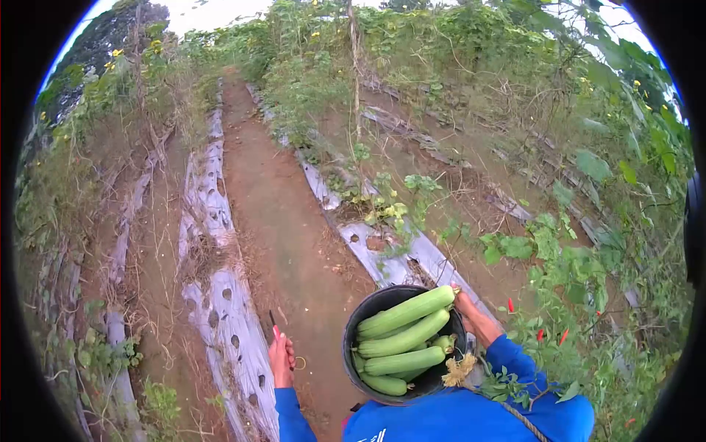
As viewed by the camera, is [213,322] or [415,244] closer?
[213,322]

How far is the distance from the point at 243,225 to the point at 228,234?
0.200 meters

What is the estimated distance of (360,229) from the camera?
173.6 centimetres

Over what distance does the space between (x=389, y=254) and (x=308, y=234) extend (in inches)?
27.69

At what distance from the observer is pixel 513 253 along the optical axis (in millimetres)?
714

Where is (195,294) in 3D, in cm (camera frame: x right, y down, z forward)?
(-116.4, 45.8, 126.1)

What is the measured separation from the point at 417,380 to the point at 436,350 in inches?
8.14

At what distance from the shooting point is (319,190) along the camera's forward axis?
2089 millimetres

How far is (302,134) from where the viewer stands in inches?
89.23

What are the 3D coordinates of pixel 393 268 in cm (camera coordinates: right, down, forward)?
(23.8, 24.9, 149.6)

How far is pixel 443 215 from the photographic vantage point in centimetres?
112.8

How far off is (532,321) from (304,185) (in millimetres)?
2198

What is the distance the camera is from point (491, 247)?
0.885 meters

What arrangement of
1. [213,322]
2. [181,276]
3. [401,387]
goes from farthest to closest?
1. [181,276]
2. [213,322]
3. [401,387]

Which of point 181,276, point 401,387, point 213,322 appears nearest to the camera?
point 401,387

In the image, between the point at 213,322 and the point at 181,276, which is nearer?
the point at 213,322

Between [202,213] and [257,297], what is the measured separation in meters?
0.975

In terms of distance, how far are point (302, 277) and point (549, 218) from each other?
156.4 centimetres

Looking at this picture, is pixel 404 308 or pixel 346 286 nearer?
pixel 404 308

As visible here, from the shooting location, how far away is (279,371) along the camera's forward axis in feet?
1.461

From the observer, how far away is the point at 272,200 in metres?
2.166

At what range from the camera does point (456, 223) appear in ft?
3.531

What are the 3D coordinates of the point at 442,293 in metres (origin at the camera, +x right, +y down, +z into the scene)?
(0.201, 0.150, 0.498)
